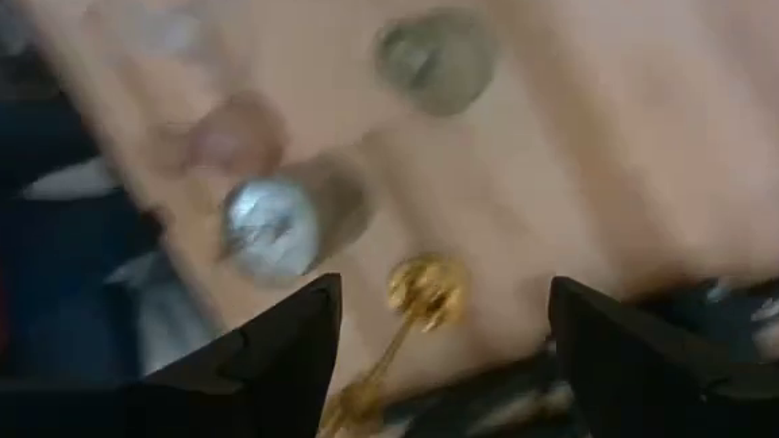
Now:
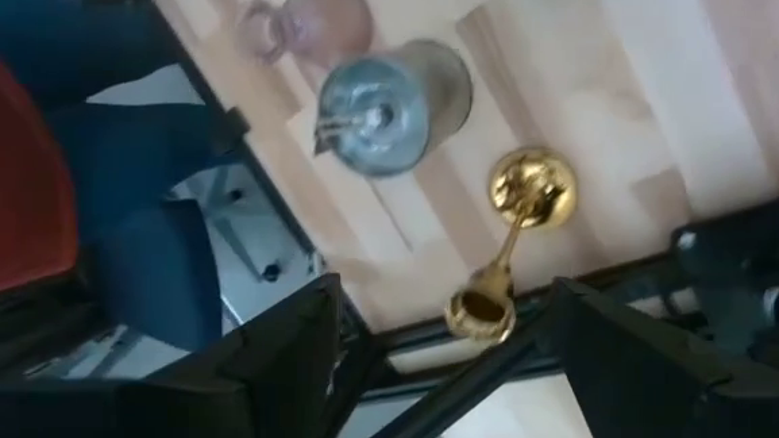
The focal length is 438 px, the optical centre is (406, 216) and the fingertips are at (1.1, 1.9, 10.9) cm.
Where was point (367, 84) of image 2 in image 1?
[265, 202]
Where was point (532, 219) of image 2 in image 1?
[425, 319]
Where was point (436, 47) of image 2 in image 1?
[339, 163]
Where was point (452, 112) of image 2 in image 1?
[354, 219]
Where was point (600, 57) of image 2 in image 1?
[480, 180]
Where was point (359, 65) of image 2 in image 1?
[257, 187]
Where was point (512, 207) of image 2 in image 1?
[407, 307]
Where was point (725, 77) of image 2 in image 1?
[579, 201]
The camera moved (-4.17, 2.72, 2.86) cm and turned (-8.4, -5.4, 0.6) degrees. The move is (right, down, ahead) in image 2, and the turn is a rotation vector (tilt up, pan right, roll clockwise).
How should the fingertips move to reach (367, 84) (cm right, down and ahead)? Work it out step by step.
In image 1: (265, 202)
Lens distortion: small
Without the rotation = (265, 202) rotated by (8.4, 5.4, -0.6) degrees = (307, 139)
Parallax in x = 307 − 367 = -60 px
Pixels from centre = 307 − 406 = -99 px
Depth = (focal length × move right − pixels from centre × move ahead) / parallax = (438 × (-4.17) − (-99) × 2.86) / (-60) = (-1826.46 − (-283.14)) / (-60) = -1543.32 / (-60) = 25.7 cm
Right of the camera = (x − centre x) × depth / focal length = (367 − 406) × 25.7 / 438 = -2.3 cm
Down from the camera = (y − centre y) × depth / focal length = (84 − 216) × 25.7 / 438 = -7.7 cm
Offset = (right, down, depth) − fingertips = (-2.3, -7.7, 25.7) − (1.1, 1.9, 10.9) = (-3.4, -9.6, 14.8) cm
Would the fingertips close on that exact spot? no
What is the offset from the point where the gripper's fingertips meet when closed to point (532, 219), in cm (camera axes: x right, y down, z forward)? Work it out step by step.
In image 1: (425, 319)
Lens distortion: small
Without the rotation = (425, 319) rotated by (8.4, 5.4, -0.6) degrees = (467, 253)
Parallax in x = 467 − 532 = -65 px
Pixels from centre = 467 − 406 = 61 px
Depth = (focal length × move right − pixels from centre × move ahead) / parallax = (438 × (-4.17) − 61 × 2.86) / (-65) = (-1826.46 − 174.46) / (-65) = -2000.92 / (-65) = 30.8 cm
Right of the camera = (x − centre x) × depth / focal length = (532 − 406) × 30.8 / 438 = 8.9 cm
Down from the camera = (y − centre y) × depth / focal length = (219 − 216) × 30.8 / 438 = 0.2 cm
Offset = (right, down, depth) − fingertips = (8.9, 0.2, 30.8) − (1.1, 1.9, 10.9) = (7.8, -1.7, 19.9) cm
Would the fingertips close on that exact spot? no
